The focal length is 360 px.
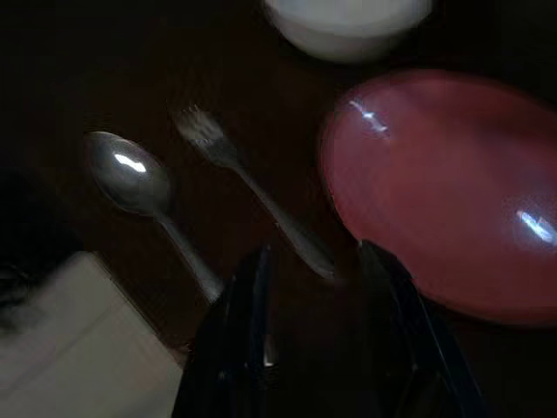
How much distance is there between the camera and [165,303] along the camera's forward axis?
9.32 inches

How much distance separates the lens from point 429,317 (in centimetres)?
7.7

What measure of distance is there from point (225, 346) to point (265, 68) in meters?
0.322

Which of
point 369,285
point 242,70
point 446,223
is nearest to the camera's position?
point 369,285

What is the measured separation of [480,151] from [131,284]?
11.06 inches

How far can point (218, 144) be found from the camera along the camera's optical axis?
0.295 m

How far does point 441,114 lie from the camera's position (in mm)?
286

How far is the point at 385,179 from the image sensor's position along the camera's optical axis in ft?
0.875

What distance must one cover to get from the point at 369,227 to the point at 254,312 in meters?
0.179

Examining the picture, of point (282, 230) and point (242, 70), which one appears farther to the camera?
point (242, 70)

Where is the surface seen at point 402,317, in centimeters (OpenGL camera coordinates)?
(2.5, -2.3, -7.4)

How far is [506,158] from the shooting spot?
27.2 centimetres

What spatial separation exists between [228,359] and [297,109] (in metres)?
0.270

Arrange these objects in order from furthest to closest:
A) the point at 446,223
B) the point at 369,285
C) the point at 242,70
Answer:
1. the point at 242,70
2. the point at 446,223
3. the point at 369,285

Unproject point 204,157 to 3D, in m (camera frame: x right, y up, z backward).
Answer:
(-0.063, 0.042, -0.288)

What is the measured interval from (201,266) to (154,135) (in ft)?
0.427

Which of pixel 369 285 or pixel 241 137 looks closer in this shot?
pixel 369 285

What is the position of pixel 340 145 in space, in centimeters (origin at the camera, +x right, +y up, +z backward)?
(4.6, 4.9, -27.7)

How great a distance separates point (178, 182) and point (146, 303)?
0.305ft

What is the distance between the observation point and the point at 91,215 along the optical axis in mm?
276

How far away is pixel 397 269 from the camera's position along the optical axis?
88 mm

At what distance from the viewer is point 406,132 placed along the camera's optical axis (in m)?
0.284
